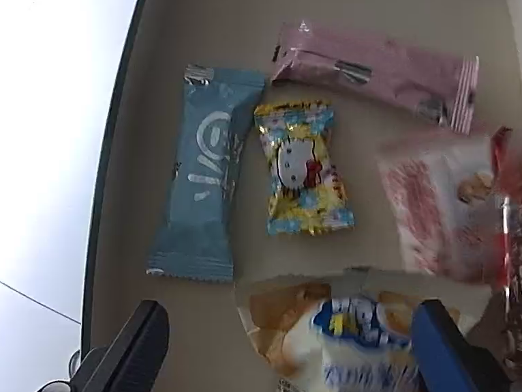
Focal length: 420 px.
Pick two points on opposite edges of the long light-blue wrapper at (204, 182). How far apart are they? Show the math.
Real span ≈ 9.9 cm
Edges: (188, 279), (224, 68)
Span in the image = sqrt((224 - 188)^2 + (279 - 68)^2) = 214 px
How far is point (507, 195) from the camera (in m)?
0.174
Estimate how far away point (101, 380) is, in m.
0.076
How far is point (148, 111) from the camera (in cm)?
19.2
